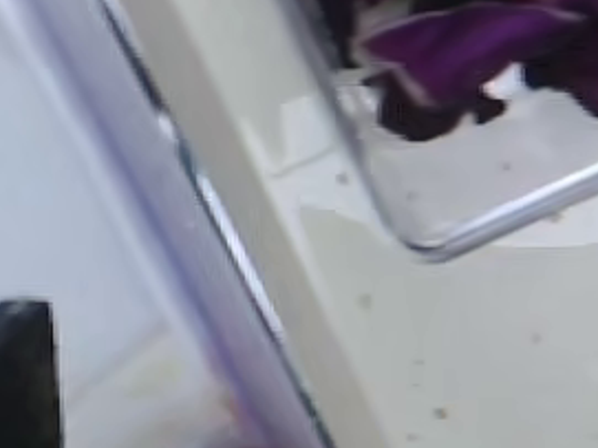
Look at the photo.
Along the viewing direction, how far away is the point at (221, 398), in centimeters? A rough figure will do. 25 centimeters
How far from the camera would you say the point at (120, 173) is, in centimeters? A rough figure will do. 23 centimeters
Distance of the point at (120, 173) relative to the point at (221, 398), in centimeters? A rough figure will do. 6 centimeters
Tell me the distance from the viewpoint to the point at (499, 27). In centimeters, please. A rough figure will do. 20 centimeters
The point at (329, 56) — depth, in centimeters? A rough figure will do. 22 centimeters
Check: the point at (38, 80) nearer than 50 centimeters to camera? yep
